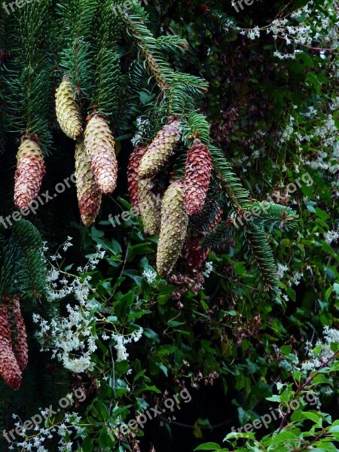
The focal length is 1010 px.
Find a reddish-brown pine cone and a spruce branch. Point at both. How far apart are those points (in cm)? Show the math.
Reddish-brown pine cone: pixel (102, 154), depth: about 119.8 cm
Spruce branch: pixel (262, 259), depth: about 129.8 cm
Gap across the image: about 23.8 cm
Depth gap = 129.8 - 119.8 = 10.0 cm
Distance = sqrt(gap across the image^2 + depth gap^2) = sqrt(23.8^2 + 10.0^2) = 25.8 cm
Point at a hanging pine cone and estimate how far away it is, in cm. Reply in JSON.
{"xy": [172, 228], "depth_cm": 119.7}
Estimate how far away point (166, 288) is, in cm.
192.3
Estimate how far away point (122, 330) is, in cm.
183.1
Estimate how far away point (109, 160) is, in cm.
119.0
